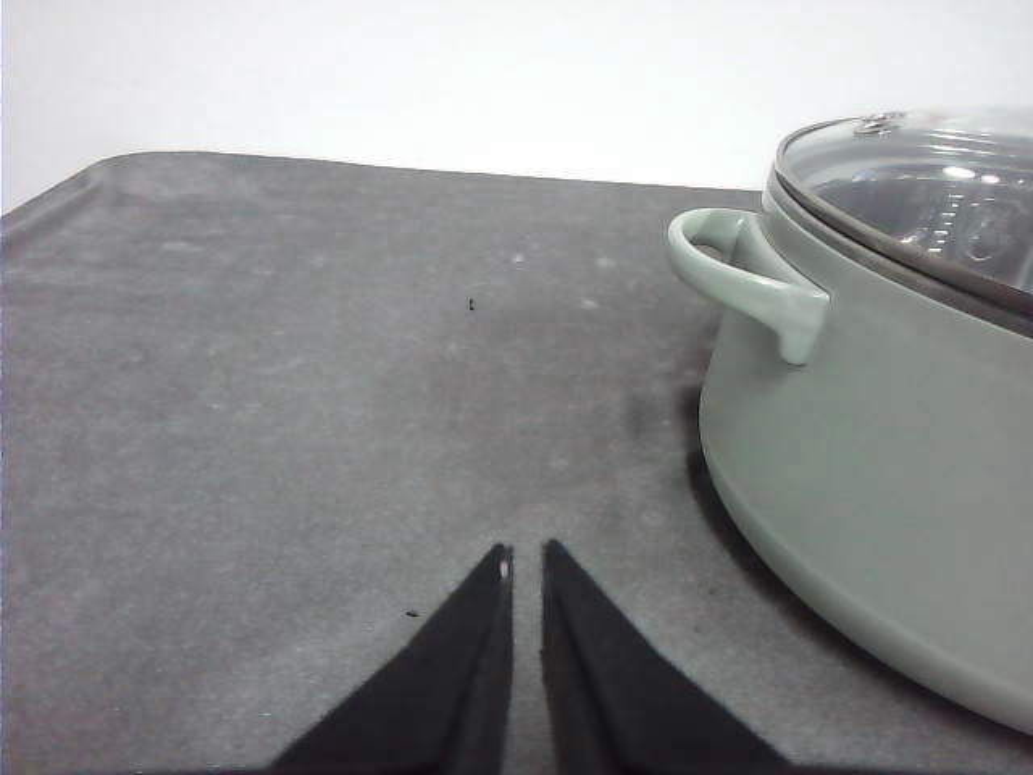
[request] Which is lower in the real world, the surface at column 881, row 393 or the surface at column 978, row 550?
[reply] The surface at column 978, row 550 is lower.
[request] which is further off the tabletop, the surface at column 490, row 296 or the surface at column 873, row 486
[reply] It's the surface at column 873, row 486.
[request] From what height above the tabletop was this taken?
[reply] The camera is at 21.2 centimetres.
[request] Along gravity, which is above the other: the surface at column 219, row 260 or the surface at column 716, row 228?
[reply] It's the surface at column 716, row 228.
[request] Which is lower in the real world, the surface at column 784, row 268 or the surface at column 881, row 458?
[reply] It's the surface at column 881, row 458.
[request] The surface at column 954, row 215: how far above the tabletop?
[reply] It's 11.0 centimetres up.
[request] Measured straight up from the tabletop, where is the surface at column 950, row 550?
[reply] Its height is 7.3 centimetres.
